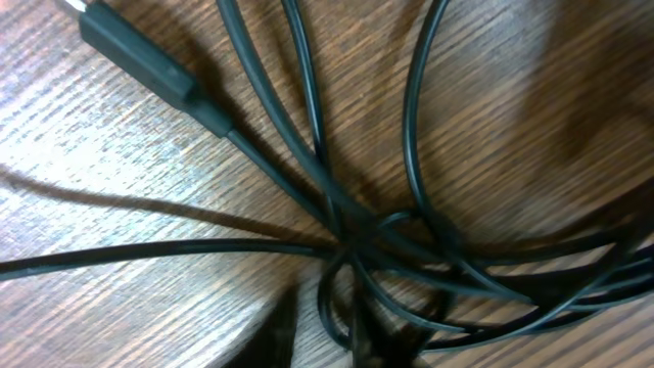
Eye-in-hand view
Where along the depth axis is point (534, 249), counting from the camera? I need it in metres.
around 0.103 m
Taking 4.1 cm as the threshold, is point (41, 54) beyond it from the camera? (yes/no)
yes
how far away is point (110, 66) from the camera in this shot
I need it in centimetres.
around 7.9 cm
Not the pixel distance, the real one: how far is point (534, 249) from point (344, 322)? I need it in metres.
around 0.063 m
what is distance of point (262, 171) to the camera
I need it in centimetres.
around 8.9 cm
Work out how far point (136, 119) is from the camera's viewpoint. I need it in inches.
around 3.2 in
